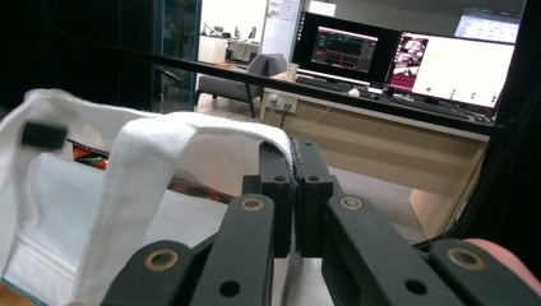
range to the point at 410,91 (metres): 1.75
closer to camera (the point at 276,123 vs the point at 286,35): point at 276,123
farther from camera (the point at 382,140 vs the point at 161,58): point at 382,140
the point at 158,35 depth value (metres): 1.51
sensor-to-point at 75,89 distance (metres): 1.43
